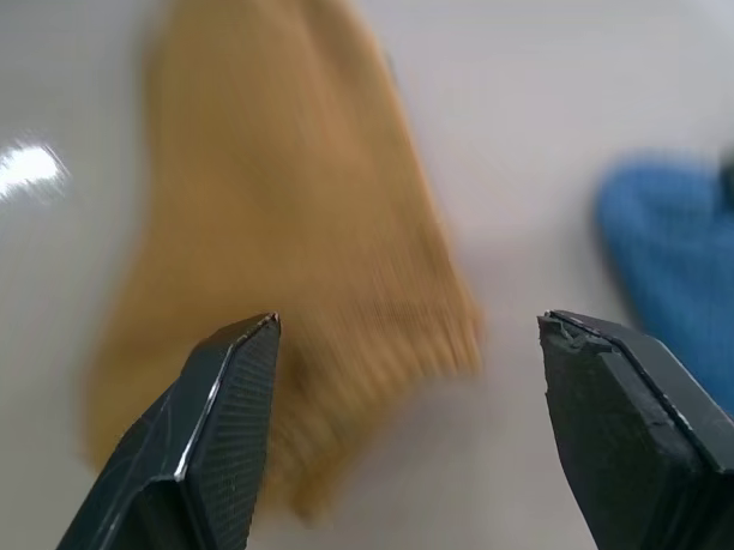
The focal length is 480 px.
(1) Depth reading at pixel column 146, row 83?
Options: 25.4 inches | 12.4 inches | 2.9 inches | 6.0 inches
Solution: 6.0 inches
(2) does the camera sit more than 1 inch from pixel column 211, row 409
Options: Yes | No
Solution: Yes
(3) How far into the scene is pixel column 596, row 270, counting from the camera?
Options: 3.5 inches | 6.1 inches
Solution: 6.1 inches
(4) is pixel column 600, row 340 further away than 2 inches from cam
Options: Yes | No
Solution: Yes
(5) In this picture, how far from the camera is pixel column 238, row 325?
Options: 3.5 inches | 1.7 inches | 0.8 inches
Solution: 3.5 inches
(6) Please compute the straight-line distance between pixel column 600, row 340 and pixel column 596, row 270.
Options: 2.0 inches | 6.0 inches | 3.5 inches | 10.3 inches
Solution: 3.5 inches
